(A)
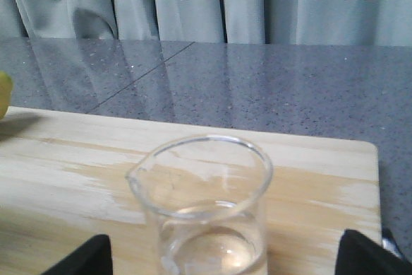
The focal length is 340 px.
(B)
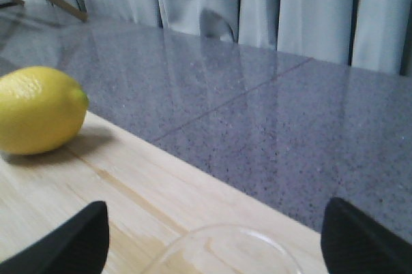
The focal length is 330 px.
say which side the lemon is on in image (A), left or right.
left
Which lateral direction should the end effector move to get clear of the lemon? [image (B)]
right
